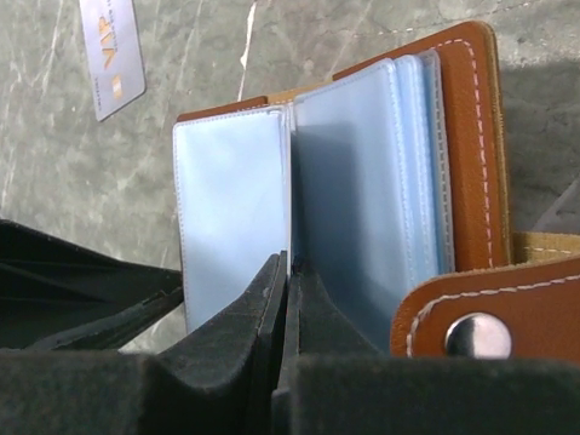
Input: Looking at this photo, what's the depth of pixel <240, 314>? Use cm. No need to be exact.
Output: 10
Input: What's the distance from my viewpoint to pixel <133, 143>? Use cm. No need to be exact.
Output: 26
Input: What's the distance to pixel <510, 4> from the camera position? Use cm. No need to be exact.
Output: 12
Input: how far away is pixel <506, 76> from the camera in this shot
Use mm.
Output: 125
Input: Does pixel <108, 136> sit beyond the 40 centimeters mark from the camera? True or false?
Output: false
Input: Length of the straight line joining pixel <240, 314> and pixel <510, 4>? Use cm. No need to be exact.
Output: 10
